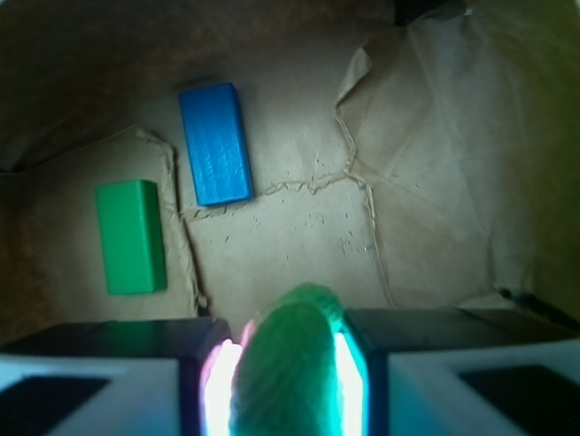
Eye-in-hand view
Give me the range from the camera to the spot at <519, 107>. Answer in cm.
It's about 14.3 cm away.
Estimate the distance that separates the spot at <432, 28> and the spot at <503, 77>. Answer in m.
roughly 0.043 m
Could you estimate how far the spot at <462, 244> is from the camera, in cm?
17.4 cm.
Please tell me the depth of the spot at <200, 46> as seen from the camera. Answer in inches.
I'd say 6.4 in.
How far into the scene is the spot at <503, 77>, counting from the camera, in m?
Looks like 0.145 m.
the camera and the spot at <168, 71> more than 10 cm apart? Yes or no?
Yes.
